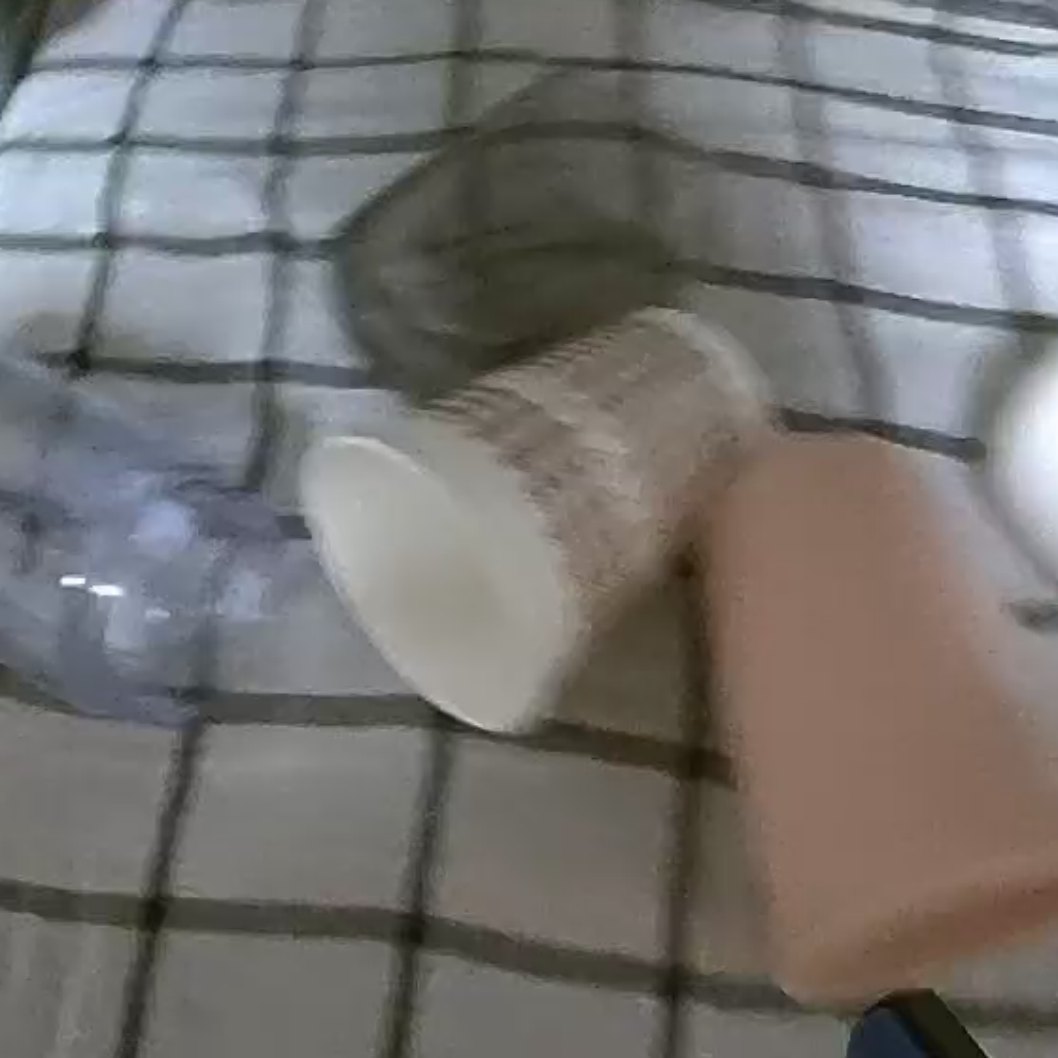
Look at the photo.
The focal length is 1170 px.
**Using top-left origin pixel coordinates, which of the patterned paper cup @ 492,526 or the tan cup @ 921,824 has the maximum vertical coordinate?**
The tan cup

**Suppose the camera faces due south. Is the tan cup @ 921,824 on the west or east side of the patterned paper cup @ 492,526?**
West

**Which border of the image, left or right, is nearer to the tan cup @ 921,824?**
Right

